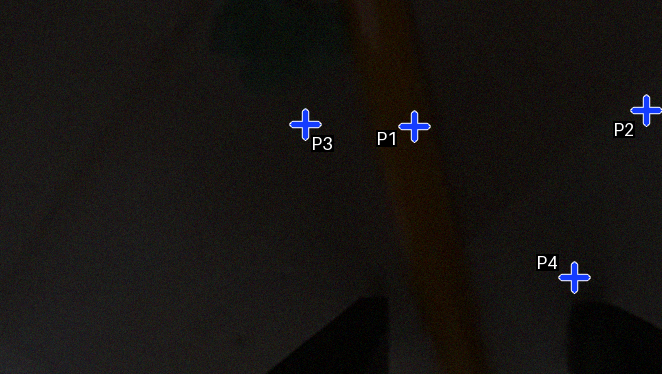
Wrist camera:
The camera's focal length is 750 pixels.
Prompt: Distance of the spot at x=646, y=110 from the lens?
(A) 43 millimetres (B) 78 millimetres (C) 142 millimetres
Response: (B) 78 millimetres

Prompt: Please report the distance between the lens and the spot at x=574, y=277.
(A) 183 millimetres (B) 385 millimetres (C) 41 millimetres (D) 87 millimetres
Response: (D) 87 millimetres

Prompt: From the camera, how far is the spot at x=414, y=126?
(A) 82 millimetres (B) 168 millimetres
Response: (A) 82 millimetres

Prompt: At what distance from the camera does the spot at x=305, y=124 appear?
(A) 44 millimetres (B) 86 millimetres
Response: (B) 86 millimetres

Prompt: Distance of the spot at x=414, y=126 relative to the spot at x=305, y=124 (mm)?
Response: 13 millimetres.

